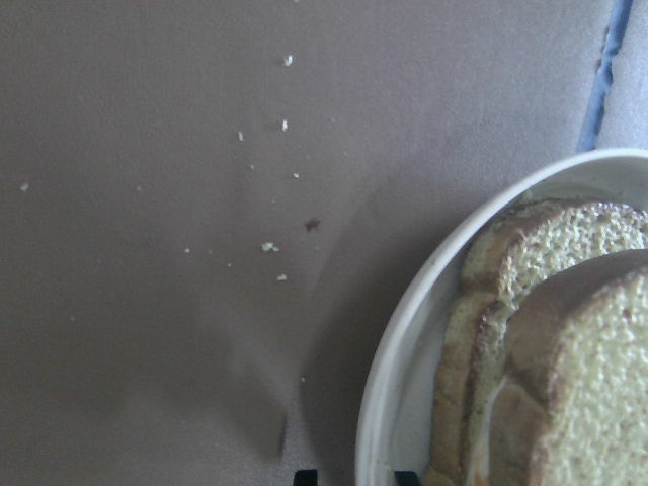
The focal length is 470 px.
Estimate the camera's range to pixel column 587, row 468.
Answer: 134 millimeters
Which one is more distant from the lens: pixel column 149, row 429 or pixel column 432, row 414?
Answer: Pixel column 432, row 414
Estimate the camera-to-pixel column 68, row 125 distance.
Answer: 125 millimeters
